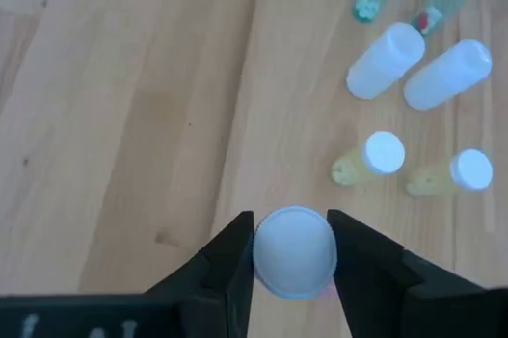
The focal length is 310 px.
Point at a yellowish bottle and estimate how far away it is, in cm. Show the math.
Location: (375, 159)
Opposite edges: (357, 147), (379, 177)
Apparent size = √((379 - 357)² + (177 - 147)²) = 37 px
Actual size ≈ 2.3 cm
Depth = focal length · actual size / apparent size = 310 · 2.3 / 37 = 19.3 cm
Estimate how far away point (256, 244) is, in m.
0.093
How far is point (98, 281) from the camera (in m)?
0.239
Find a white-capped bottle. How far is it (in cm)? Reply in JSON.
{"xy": [461, 66], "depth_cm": 22.5}
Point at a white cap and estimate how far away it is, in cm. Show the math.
Location: (294, 247)
Opposite edges: (294, 206), (294, 299)
Apparent size = 299 - 206 = 93 px
Actual size ≈ 2.7 cm
Depth = focal length · actual size / apparent size = 310 · 2.7 / 93 = 9.0 cm
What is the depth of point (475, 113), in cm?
35.0
